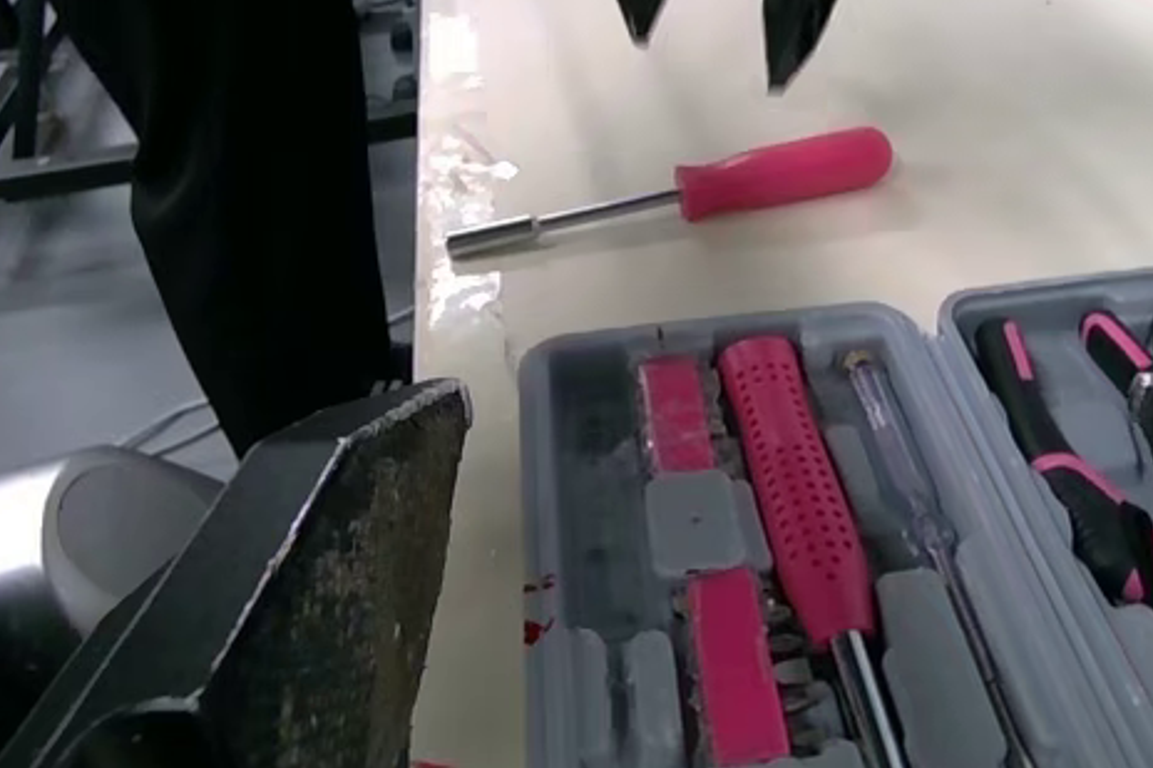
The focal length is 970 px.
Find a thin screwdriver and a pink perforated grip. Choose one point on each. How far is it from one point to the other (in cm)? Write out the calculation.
Thin screwdriver: at (838, 162), depth ≈ 37.0 cm
Pink perforated grip: at (821, 562), depth ≈ 23.2 cm
Difference across the image ≈ 12.5 cm
Depth difference = 37.0 - 23.2 = 13.8 cm
Distance = √(difference across the image² + depth difference²) = √(12.5² + 13.8²) = 18.6 cm
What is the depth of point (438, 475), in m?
0.09
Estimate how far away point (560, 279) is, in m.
0.35
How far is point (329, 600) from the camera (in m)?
0.07
